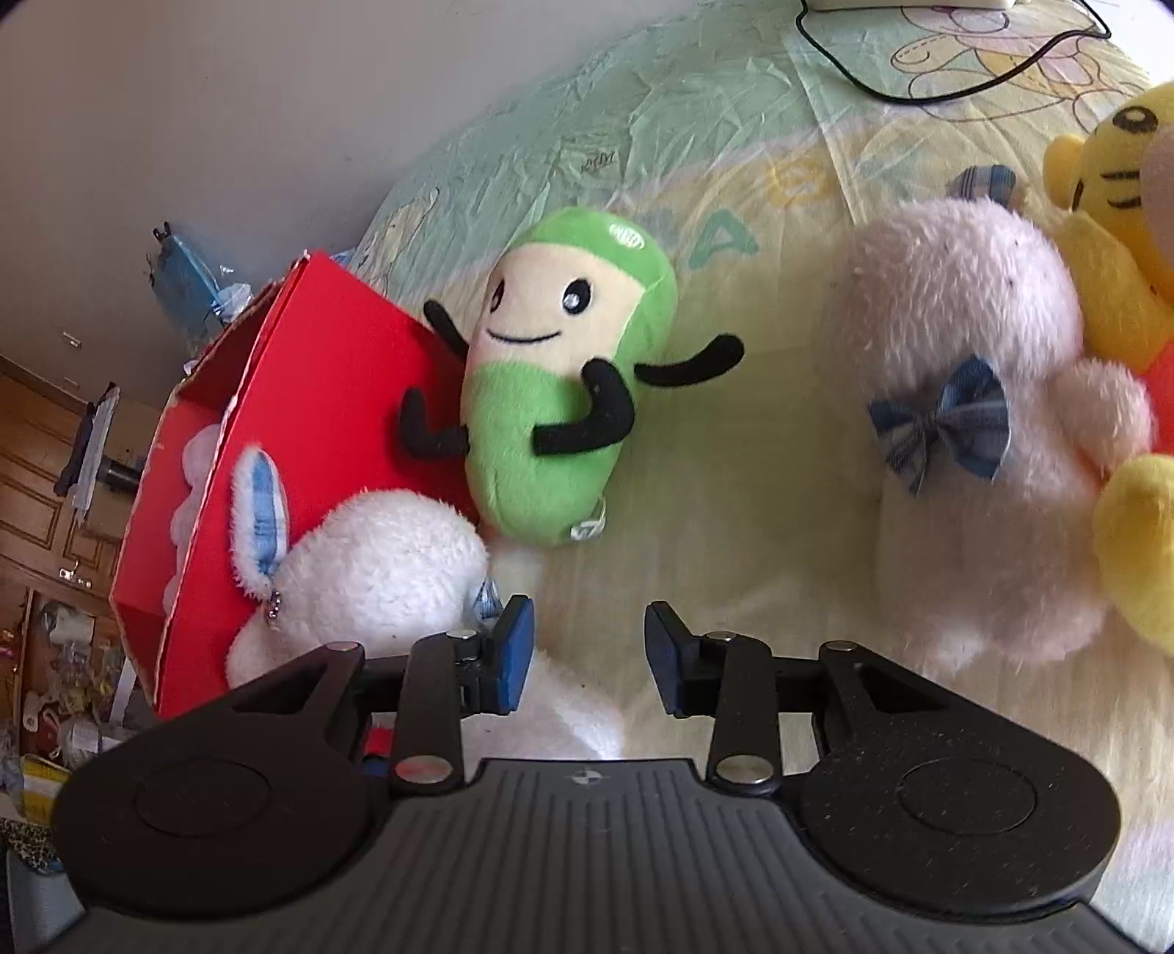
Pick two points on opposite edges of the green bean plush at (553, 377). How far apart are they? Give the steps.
True span ≈ 10.5 cm
Endpoints: (464, 468), (668, 261)
Span in the image = √((668 − 464)² + (468 − 261)²) = 291 px
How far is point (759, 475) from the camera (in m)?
0.183
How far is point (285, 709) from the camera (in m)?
0.070
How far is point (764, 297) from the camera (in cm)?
21.0
